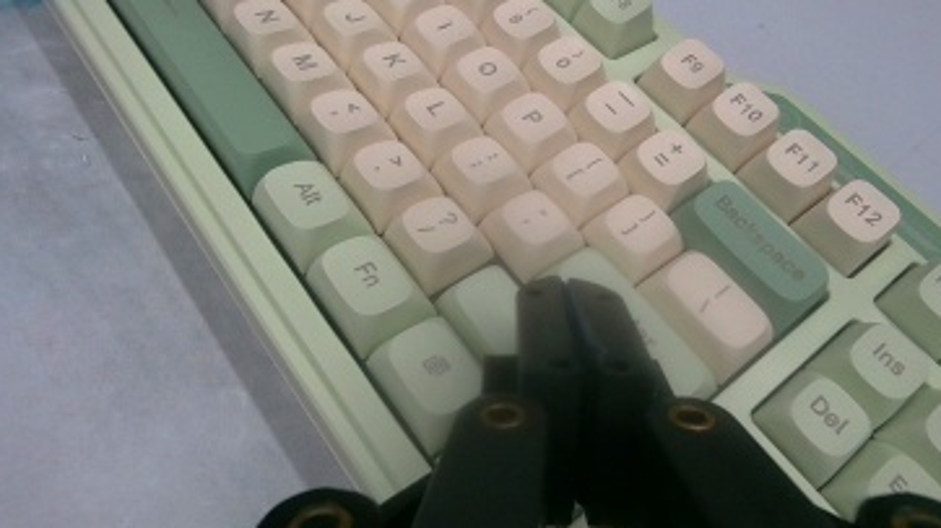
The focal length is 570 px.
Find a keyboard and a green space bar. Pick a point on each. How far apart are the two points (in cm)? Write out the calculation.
Keyboard: at (414, 152), depth: about 13.4 cm
Green space bar: at (235, 115), depth: about 12.6 cm
Offset across the image: about 3.9 cm
Depth offset = 13.4 - 12.6 = 0.8 cm
Distance = sqrt(offset across the image^2 + depth offset^2) = sqrt(3.9^2 + 0.8^2) = 4.0 cm
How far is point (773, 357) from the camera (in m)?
0.12
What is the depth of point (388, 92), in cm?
13.7
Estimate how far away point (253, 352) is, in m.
0.13
